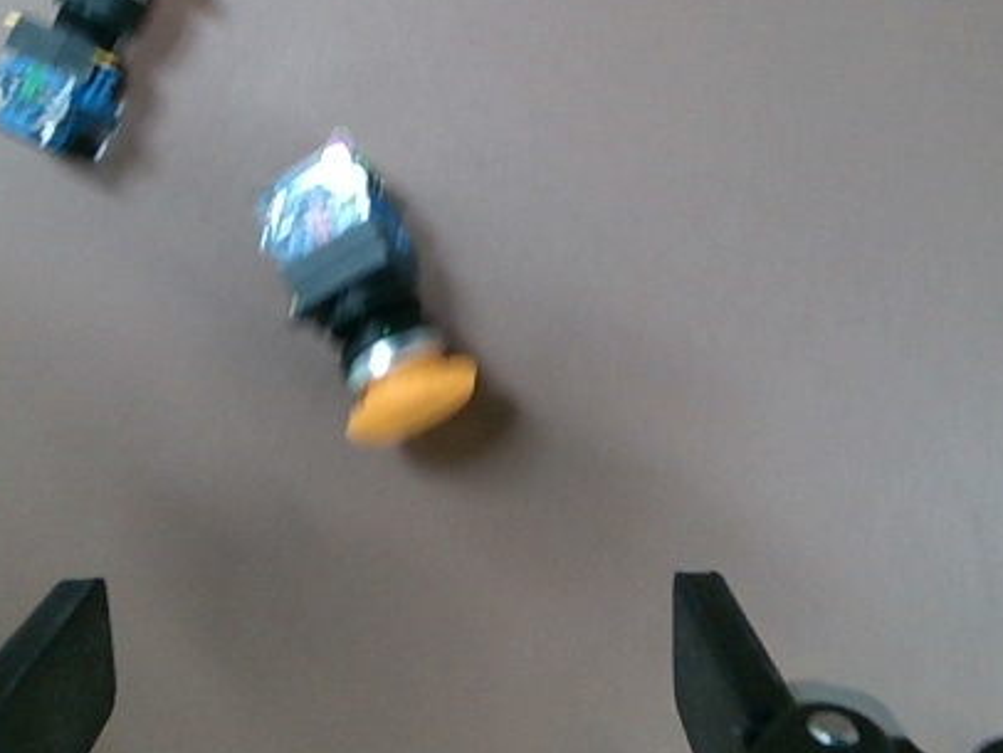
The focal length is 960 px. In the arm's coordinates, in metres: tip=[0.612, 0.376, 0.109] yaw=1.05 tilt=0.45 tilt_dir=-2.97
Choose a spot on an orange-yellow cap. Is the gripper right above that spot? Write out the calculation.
Orange-yellow cap: at (431, 388)
Going straight down, the gripper lands at: (528, 541)
Error right in the picture ≈ -0.018 m
Error up in the picture ≈ 0.041 m
Picture right, in the arm's axes = (cos(yaw), sin(yaw)) = (cos(1.05), sin(1.05)) = (0.498, 0.867)
Picture up, in the arm's axes = (-sin(yaw), cos(yaw)) = (-0.867, 0.498)
Move = error right · picture right + error up · picture up = -0.018 · (0.498, 0.867) + 0.041 · (-0.867, 0.498) = (-0.045, 0.005) m
Goal = tip + move = (0.612, 0.376) + (-0.045, 0.005) = (0.567, 0.381) m
Length of the move = √((-0.045)² + 0.005²) = 0.045 m
Lined up (within 0.02 m)? 0.045 ≥ 0.02, so no
